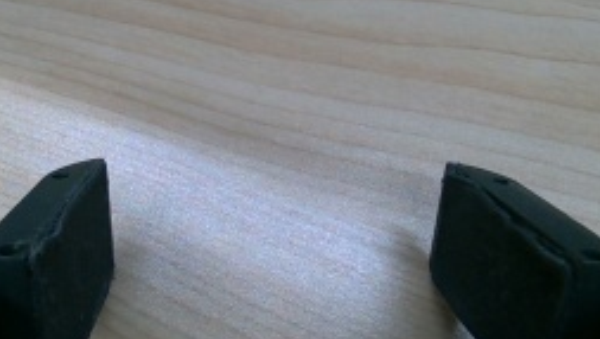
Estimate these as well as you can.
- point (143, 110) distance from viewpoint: 0.121m
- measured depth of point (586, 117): 0.136m
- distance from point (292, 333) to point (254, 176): 0.035m
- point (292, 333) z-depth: 0.100m
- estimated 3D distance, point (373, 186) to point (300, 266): 0.026m
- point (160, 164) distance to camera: 0.115m
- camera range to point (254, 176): 0.116m
